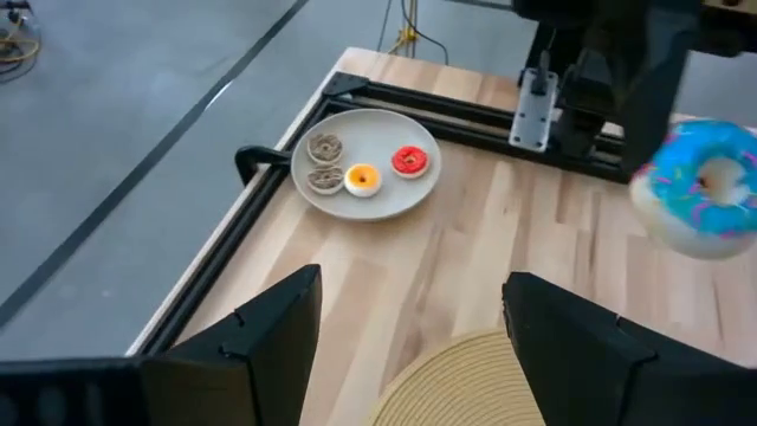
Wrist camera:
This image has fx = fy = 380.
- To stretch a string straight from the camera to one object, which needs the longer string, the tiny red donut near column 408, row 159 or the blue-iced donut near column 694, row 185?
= the tiny red donut
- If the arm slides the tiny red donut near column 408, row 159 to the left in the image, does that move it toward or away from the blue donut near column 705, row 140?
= away from
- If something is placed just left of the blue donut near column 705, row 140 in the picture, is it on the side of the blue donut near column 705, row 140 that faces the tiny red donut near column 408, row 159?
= yes
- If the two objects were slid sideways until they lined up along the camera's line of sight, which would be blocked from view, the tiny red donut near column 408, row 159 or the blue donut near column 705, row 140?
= the tiny red donut
